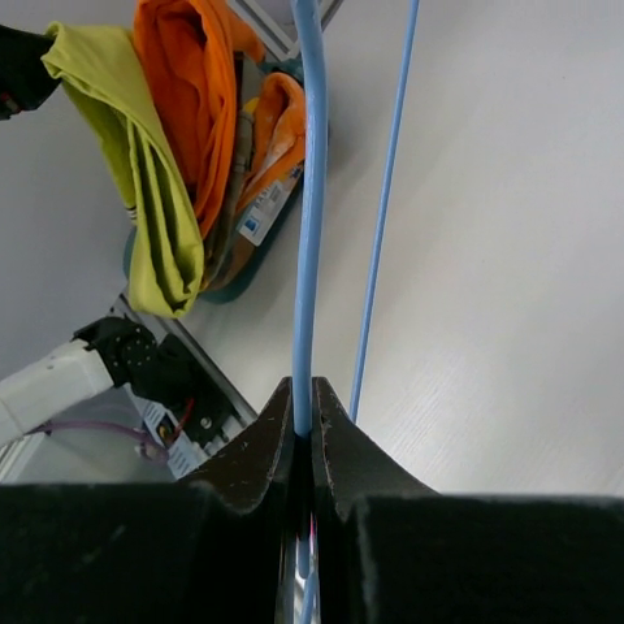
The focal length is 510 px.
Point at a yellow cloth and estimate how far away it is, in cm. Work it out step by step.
Position in the image: (94, 59)
Opposite edges: (78, 26), (182, 312)
Span in the image = sqrt((182 - 78)^2 + (312 - 26)^2) = 304 px
True span ≈ 27.5 cm
Depth = focal length * true span / span in the image = 510 * 27.5 / 304 = 46.1 cm
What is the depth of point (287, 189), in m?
0.657
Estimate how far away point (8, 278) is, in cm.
78.0
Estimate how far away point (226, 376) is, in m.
0.648
